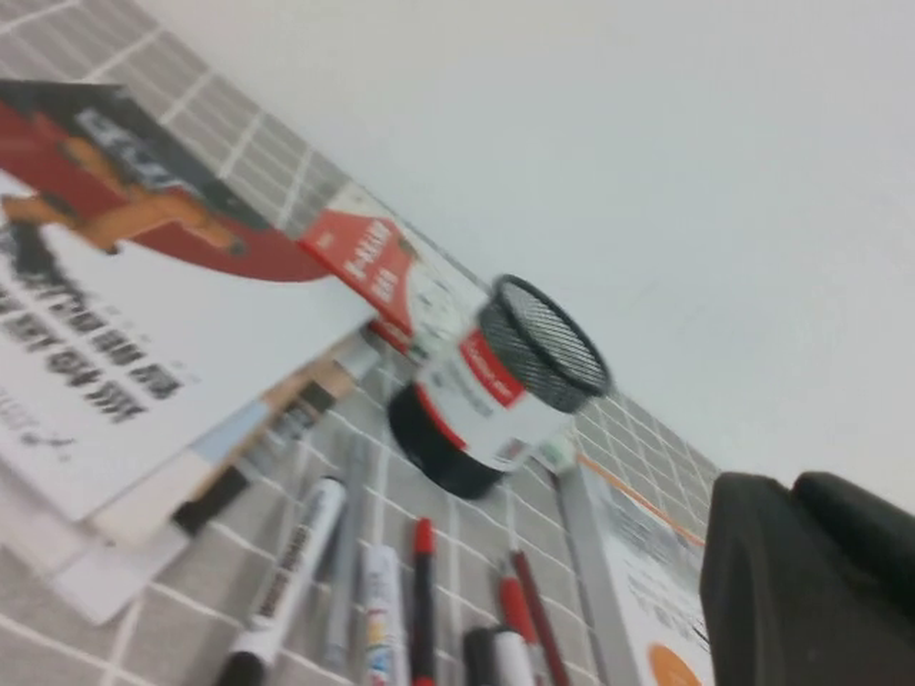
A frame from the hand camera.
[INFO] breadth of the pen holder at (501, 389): 7.5 cm
